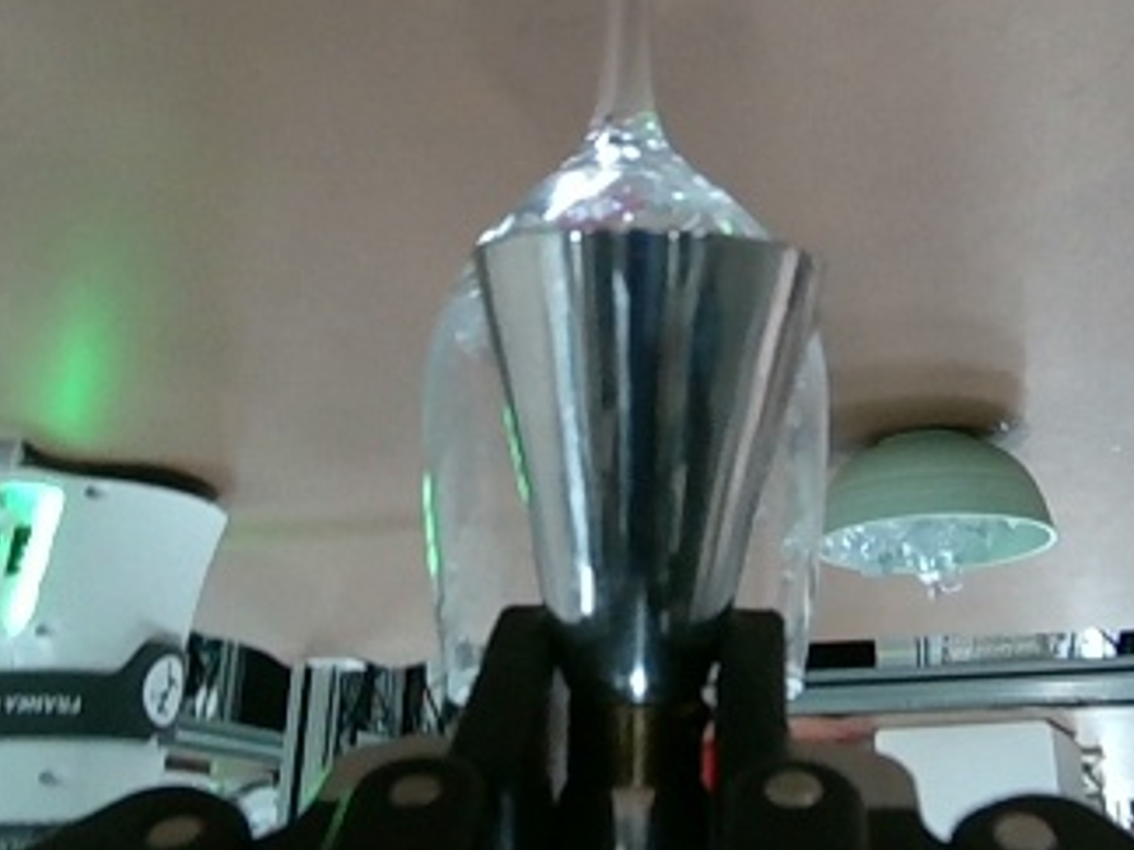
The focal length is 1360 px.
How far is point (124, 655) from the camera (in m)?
0.756
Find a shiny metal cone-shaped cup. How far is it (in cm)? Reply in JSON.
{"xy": [652, 344], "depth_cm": 13.8}
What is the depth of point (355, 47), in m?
0.401
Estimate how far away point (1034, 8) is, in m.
0.390
